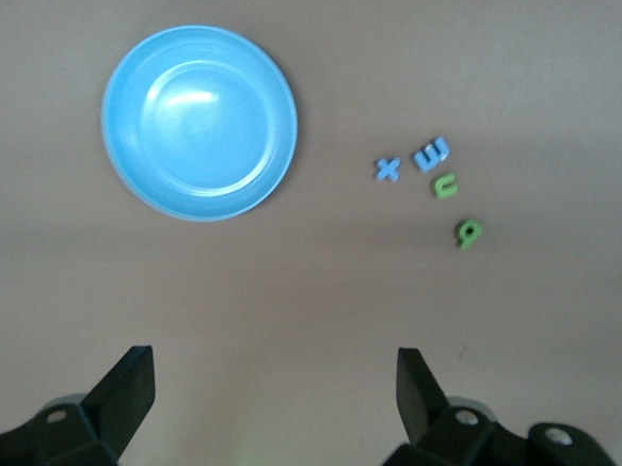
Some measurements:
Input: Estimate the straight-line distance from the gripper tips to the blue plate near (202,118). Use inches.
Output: I'd put it at 13.4 inches.
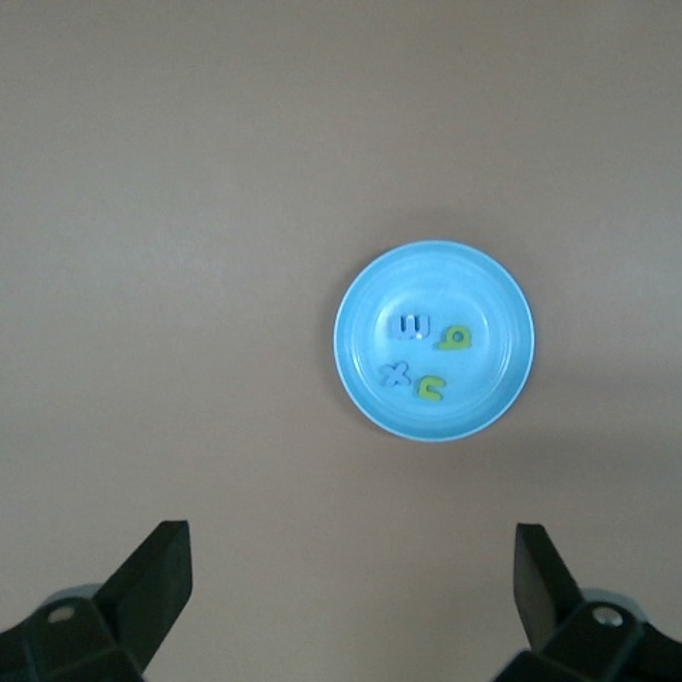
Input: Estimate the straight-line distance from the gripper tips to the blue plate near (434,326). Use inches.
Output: I'd put it at 16.3 inches.
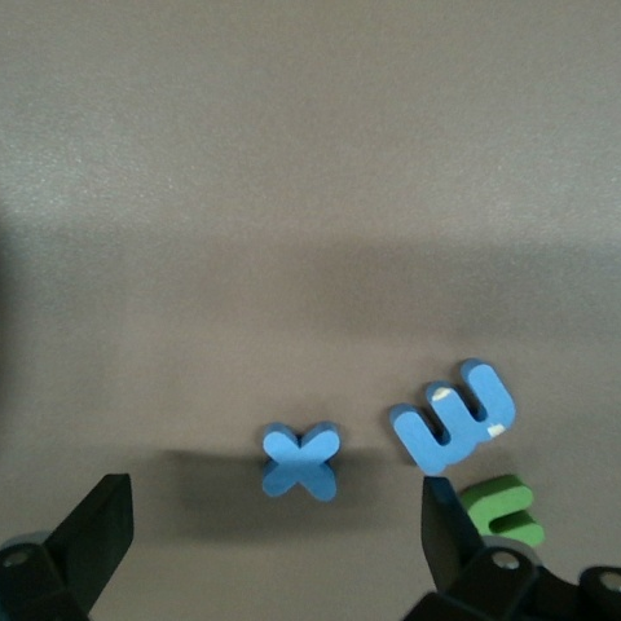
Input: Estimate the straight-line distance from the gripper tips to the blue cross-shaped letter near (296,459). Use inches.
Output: I'd put it at 0.7 inches.
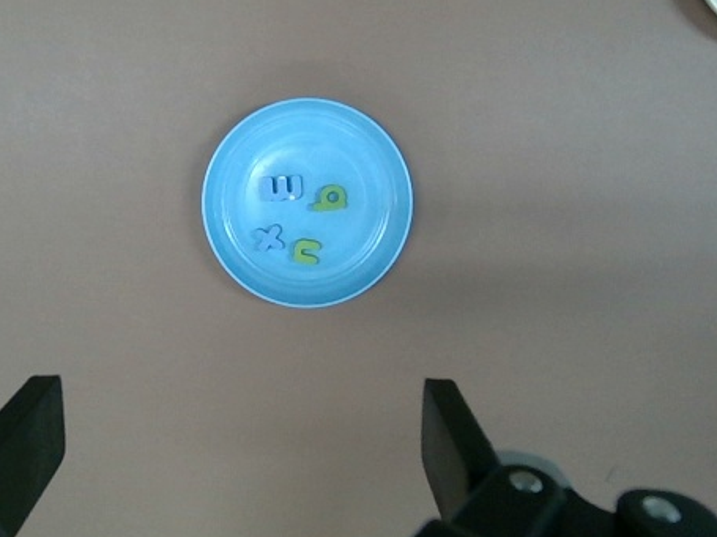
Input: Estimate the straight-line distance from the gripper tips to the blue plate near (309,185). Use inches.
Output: I'd put it at 17.3 inches.
